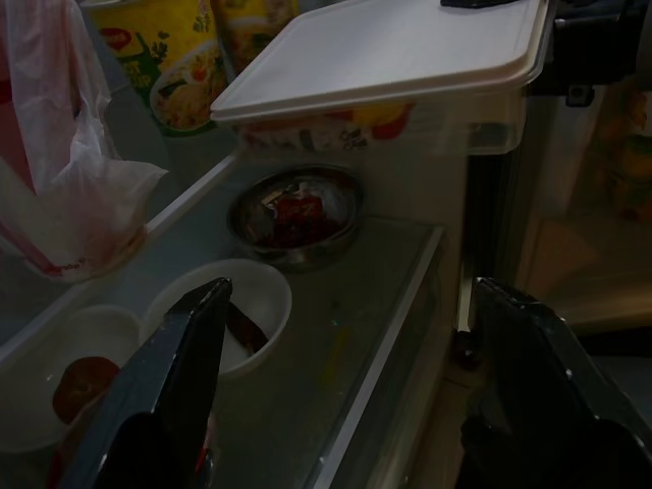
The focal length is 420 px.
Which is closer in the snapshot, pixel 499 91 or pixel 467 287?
pixel 499 91

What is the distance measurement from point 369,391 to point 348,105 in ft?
0.873

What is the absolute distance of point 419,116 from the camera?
9.42 inches

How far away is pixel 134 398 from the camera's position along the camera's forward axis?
0.214 feet

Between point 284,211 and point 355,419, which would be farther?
point 284,211

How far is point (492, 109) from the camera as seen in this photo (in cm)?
22.0

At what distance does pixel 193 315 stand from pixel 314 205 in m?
0.483

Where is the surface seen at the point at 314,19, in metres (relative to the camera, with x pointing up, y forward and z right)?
(0.191, 0.358, -0.013)

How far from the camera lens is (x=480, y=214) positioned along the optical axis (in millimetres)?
519

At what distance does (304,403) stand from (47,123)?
317mm

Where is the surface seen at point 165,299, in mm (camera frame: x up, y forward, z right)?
(-65, 461, -182)

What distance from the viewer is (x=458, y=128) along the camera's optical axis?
0.239m

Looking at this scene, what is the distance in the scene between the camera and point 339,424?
379 millimetres

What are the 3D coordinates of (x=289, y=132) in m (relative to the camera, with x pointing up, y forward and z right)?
(0.075, 0.289, -0.027)

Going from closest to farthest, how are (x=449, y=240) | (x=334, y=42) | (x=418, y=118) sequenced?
(x=418, y=118)
(x=334, y=42)
(x=449, y=240)

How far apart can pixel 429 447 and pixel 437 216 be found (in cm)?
37.4

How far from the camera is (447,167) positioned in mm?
495

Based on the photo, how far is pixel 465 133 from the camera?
241 mm

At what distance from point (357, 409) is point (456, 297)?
32.6 centimetres

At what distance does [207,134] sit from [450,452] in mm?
587

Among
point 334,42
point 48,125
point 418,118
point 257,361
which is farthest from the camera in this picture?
point 257,361

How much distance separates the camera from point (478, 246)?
55.2 cm

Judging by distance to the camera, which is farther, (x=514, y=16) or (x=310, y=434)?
(x=310, y=434)
